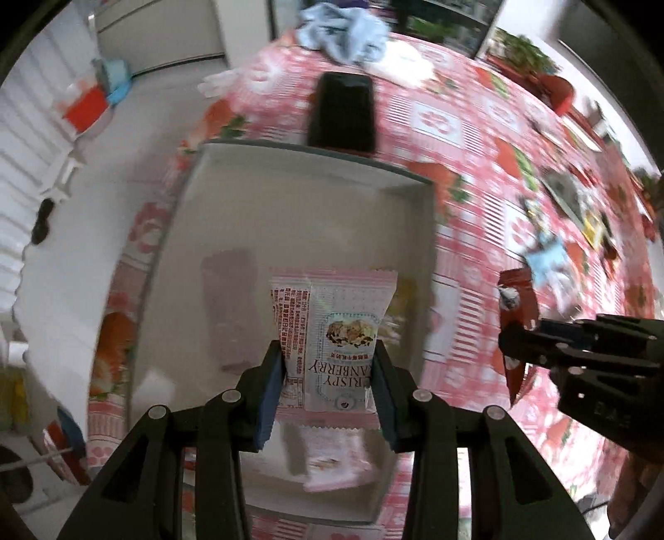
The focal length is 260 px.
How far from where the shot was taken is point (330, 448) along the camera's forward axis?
0.152 metres

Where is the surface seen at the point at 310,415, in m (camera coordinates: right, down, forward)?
(-0.007, 0.061, 0.107)

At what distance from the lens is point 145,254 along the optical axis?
0.183 meters

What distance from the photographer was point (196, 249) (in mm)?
195

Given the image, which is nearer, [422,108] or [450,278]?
[450,278]

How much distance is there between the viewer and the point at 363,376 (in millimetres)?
104

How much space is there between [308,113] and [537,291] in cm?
32.7

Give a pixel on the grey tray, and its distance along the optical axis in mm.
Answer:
[290, 199], 213 mm

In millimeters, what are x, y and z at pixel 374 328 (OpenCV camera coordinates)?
(21, 19, 107)

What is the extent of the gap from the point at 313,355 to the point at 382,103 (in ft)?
1.010

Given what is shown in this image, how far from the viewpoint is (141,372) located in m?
0.155

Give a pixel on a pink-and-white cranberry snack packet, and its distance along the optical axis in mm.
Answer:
(332,332), 107 mm

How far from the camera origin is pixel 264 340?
0.610 feet

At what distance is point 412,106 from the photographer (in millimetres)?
260

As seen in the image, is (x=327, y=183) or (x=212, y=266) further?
(x=327, y=183)

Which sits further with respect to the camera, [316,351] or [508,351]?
[508,351]

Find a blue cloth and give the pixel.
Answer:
(344, 33)

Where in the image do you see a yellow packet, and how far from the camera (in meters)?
[404,290], 0.190 meters

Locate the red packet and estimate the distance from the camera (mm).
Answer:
(517, 307), 125 mm

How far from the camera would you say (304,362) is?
0.107 metres

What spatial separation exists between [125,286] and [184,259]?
0.199 ft

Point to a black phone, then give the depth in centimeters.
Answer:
(342, 111), 24.0 centimeters

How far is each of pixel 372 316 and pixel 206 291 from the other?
14.3cm
